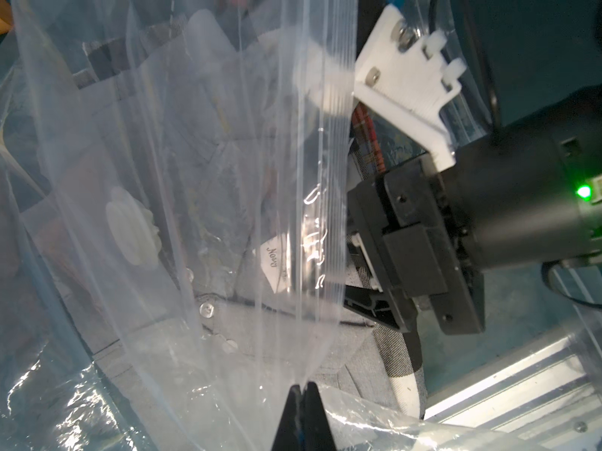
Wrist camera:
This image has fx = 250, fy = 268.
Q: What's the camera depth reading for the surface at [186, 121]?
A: 16.9cm
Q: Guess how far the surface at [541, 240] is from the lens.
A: 9.5cm
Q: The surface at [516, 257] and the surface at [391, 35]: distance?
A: 10.0cm
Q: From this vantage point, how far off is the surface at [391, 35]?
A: 10.5cm
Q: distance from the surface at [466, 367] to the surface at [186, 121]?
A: 31.1cm
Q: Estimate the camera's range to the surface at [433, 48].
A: 10.4cm
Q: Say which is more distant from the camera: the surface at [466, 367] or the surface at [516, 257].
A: the surface at [466, 367]
